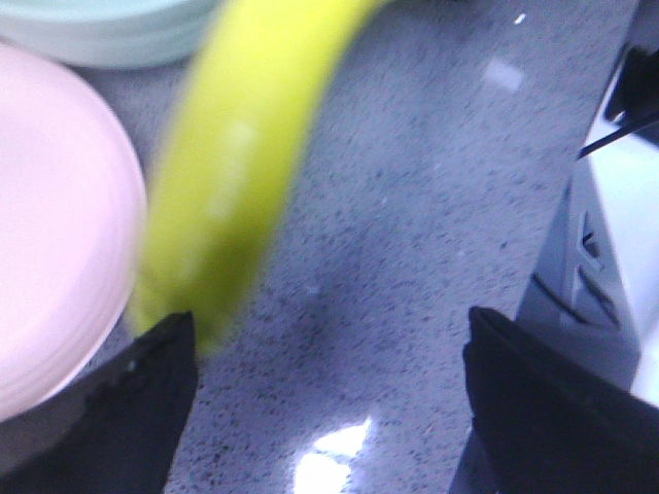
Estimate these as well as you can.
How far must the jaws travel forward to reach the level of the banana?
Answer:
3 cm
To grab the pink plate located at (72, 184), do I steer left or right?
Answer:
Left
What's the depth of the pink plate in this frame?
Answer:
26 cm
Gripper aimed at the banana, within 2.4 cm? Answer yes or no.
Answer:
No
